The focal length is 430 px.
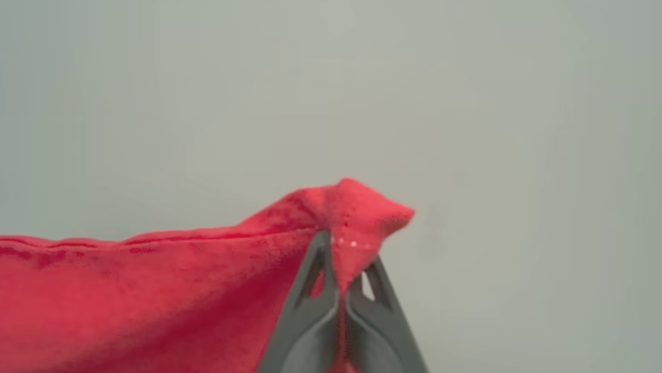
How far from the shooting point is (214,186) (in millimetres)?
483

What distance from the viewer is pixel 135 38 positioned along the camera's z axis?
459 mm

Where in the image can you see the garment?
(31,347)

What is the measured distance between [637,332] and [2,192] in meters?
0.83

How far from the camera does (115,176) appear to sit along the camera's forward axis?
53.4cm

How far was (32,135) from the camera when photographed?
0.56 metres

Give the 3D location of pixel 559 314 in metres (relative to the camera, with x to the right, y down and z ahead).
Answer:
(0.212, 0.119, 0.393)

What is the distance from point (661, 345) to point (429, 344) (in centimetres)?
20.6

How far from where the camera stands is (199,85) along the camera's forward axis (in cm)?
45.0

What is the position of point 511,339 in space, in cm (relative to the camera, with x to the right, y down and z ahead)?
(17.7, 15.1, 41.7)

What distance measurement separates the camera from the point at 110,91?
1.611ft

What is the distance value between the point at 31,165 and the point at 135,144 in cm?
20.8

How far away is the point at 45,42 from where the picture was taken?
500mm

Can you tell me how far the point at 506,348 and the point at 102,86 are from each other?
0.52m

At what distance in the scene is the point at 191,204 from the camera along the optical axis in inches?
19.82
